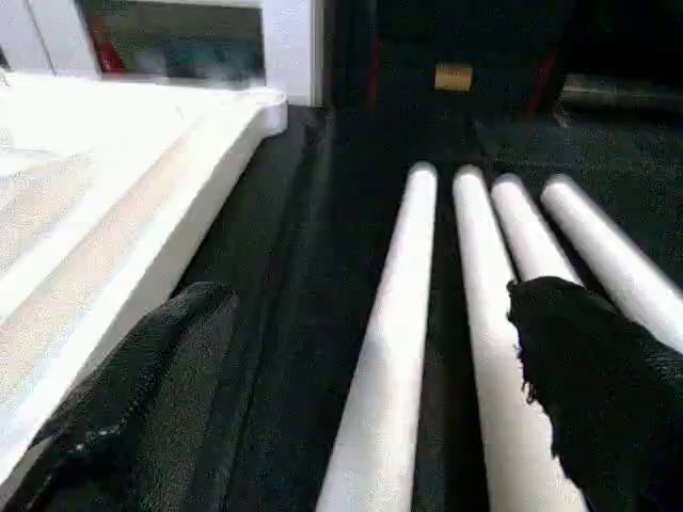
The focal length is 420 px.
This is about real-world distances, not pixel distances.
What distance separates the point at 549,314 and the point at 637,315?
235 millimetres

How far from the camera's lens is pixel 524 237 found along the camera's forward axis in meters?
0.316

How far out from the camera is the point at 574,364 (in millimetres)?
75

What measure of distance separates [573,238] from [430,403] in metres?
0.191

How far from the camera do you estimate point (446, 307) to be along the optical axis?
0.297m

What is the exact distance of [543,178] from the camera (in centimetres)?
44.9

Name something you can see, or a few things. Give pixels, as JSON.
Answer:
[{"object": "small yellowish tag", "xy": [454, 78]}]

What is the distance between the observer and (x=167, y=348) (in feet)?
0.228

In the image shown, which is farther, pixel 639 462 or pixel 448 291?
pixel 448 291

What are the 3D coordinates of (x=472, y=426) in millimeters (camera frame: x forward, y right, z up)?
(231, 72, -92)

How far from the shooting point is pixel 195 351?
0.077 m

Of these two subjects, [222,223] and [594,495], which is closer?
[594,495]

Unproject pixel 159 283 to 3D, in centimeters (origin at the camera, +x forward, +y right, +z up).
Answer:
(26.3, -11.3, -1.5)

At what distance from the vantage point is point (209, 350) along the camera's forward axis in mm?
83

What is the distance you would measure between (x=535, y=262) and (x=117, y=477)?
278 millimetres

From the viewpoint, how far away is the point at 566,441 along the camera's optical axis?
0.255ft

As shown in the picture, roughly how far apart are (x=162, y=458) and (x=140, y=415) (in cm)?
1.2
